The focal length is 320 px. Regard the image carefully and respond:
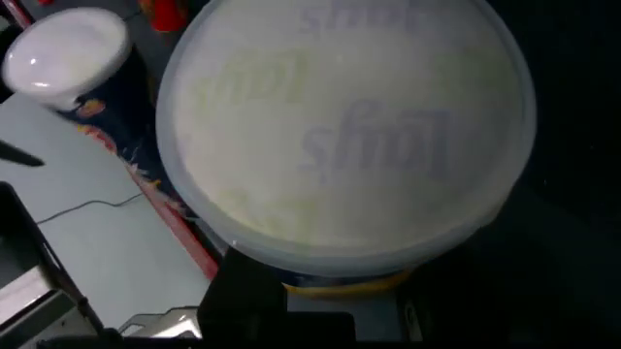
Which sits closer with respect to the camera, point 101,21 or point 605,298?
point 101,21

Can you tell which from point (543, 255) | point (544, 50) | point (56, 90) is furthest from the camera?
point (543, 255)

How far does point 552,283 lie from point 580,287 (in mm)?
24

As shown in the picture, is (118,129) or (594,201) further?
(594,201)

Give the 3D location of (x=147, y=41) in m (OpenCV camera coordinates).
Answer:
(-0.262, -0.221, 0.518)

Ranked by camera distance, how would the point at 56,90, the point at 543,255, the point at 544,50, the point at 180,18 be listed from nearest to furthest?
the point at 56,90, the point at 544,50, the point at 543,255, the point at 180,18

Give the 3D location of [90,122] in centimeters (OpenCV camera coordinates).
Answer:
(-12.1, -3.0, 17.7)

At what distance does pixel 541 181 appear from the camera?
33.9 cm

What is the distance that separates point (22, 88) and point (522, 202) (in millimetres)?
426

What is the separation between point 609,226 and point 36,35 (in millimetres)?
490

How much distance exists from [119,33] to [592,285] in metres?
0.43

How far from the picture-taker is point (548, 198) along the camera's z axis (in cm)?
34.0

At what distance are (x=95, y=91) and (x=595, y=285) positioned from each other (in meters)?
0.43

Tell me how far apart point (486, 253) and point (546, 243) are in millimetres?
63

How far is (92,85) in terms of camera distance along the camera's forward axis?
16.1 centimetres

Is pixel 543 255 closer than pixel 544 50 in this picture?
No

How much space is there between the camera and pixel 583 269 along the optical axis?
1.007 ft

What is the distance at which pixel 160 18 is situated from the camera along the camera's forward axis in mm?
484

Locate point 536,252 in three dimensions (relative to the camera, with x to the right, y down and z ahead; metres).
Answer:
(0.230, 0.077, 0.317)

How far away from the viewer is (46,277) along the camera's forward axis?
466mm

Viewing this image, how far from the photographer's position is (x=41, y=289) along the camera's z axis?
45.8cm

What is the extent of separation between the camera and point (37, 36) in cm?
17.5

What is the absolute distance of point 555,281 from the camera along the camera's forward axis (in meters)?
0.30
